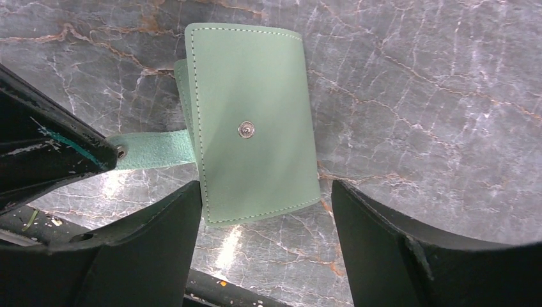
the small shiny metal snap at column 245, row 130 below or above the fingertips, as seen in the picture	Above.
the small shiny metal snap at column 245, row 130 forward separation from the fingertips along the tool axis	0.8 inches.
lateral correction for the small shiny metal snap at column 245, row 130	Left.
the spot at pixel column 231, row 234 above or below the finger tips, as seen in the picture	Below.
